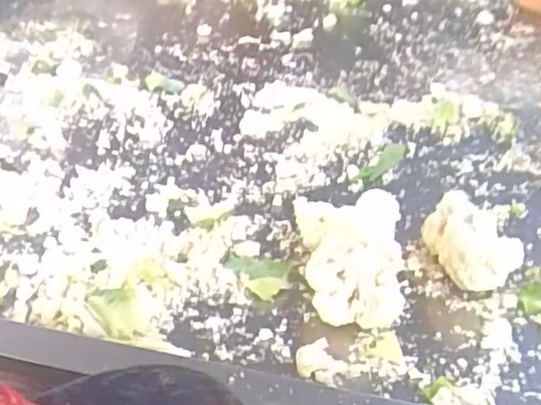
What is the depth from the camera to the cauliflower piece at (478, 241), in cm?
56.7
